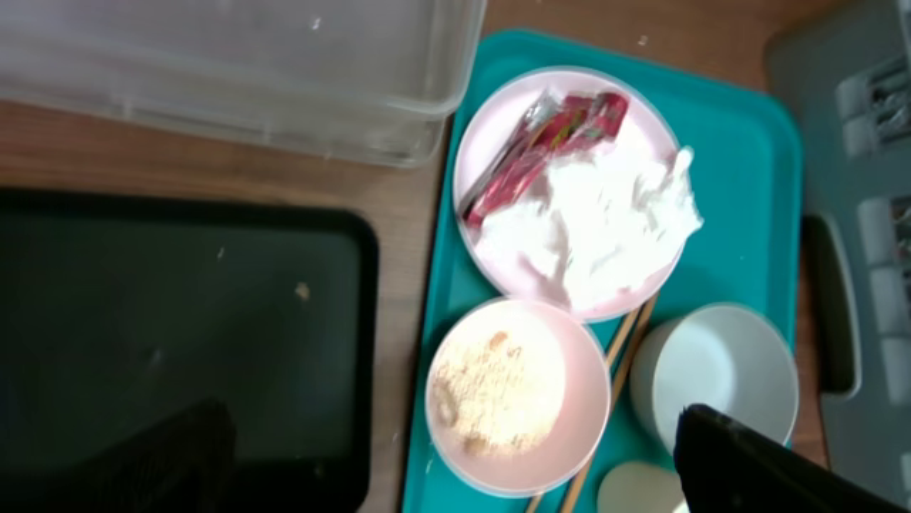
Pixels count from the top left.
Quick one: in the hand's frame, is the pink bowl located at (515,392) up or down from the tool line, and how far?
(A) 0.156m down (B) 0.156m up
(A) 0.156m down
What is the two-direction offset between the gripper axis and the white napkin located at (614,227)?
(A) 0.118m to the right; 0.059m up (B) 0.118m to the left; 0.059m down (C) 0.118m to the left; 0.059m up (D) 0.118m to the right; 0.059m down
(D) 0.118m to the right; 0.059m down
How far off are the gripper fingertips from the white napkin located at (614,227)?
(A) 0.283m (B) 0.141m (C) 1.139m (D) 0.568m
(A) 0.283m
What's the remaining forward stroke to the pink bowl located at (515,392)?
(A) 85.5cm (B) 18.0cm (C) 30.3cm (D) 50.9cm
(B) 18.0cm
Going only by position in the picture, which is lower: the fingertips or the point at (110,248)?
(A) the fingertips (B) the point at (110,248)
(A) the fingertips
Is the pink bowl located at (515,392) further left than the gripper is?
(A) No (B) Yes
(A) No
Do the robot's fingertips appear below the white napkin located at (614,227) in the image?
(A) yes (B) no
(A) yes
